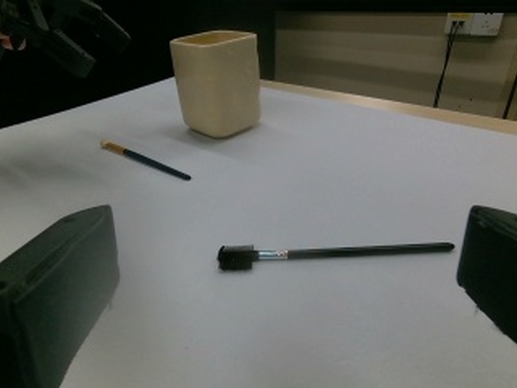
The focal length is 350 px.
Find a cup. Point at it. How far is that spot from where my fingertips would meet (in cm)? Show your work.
Where the fingertips would meet: pixel (282, 220), depth ≈ 11.2 cm
Cup: pixel (215, 67), depth ≈ 37.7 cm
Forward = object depth − fingertip depth = 37.7 − 11.2 = 26.5 cm
Right of the fingertips ≈ -5.0 cm
Down from the fingertips ≈ -14.5 cm
Distance = √(forward² + right² + down²) = √(26.5² + (-5.0)² + (-14.5)²) = 30.6 cm
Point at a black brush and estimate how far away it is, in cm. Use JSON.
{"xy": [236, 256], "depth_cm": 24.5}
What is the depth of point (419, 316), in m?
0.20
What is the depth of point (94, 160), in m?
0.41
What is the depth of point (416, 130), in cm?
40.8
